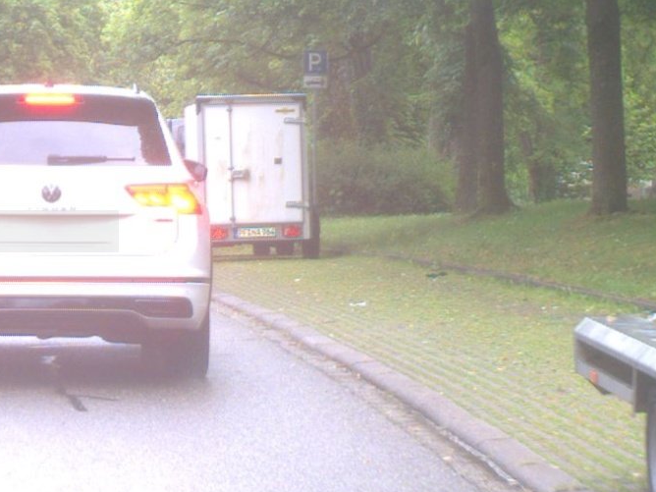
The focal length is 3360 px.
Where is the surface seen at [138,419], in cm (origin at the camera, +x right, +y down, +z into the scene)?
(-96, 88, 1716)

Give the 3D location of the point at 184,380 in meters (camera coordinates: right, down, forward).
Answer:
(-0.78, 0.72, 18.33)

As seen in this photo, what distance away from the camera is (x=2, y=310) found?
57.6 ft

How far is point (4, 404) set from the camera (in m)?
17.1

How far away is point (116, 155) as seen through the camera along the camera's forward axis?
17691 mm

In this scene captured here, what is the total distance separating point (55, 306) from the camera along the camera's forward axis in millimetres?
17681

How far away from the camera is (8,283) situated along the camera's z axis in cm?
1765

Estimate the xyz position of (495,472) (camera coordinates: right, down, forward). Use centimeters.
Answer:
(70, 94, 1413)

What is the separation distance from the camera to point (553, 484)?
13.6 m

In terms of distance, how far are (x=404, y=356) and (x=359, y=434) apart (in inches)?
181

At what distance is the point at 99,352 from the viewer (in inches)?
694

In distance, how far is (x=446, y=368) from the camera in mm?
19376

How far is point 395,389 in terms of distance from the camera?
1852 cm
